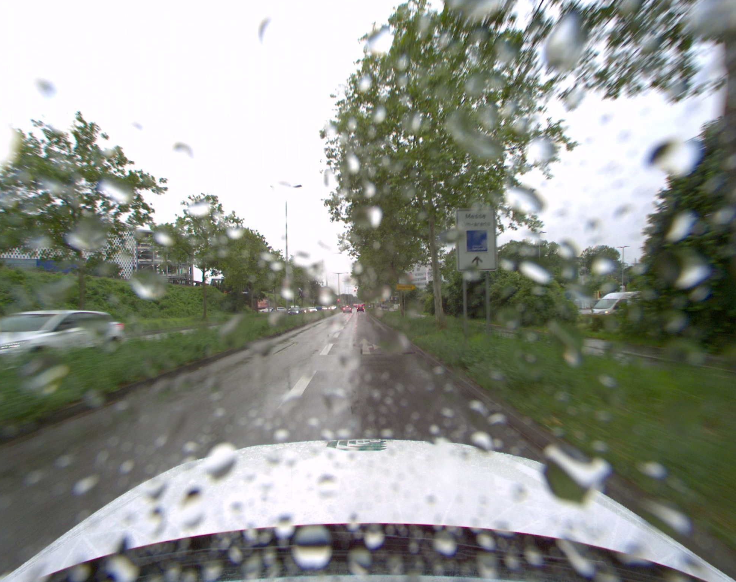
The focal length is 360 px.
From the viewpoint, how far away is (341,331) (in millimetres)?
20714

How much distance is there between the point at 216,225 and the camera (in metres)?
30.4

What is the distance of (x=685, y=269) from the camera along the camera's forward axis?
10.4 metres

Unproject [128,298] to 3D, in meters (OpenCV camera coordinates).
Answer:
(-30.49, 0.95, 44.77)

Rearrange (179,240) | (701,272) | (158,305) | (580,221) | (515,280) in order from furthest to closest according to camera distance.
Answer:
1. (158,305)
2. (179,240)
3. (515,280)
4. (701,272)
5. (580,221)

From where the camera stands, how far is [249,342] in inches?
531

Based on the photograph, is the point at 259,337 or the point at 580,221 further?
the point at 259,337

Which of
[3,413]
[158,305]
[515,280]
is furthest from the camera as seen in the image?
[158,305]

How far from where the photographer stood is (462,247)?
403 inches

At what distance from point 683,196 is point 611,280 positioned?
27607 mm

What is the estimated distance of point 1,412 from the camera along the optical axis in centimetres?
422

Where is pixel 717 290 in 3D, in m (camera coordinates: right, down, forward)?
(9.15, -0.01, 10.05)

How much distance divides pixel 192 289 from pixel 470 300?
55.6 meters

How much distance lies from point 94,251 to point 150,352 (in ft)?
55.5

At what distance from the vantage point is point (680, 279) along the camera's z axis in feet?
34.7

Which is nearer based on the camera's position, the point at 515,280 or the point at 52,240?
the point at 52,240

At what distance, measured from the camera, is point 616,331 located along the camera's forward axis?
52.9 ft

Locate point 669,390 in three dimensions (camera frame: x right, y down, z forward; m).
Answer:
(3.83, 1.25, 4.80)

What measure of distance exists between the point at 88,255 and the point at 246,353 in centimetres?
1530

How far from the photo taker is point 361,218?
14235mm

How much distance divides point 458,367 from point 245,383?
4.38 m

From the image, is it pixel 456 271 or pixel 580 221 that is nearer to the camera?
pixel 580 221

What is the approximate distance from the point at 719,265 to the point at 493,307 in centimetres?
1987
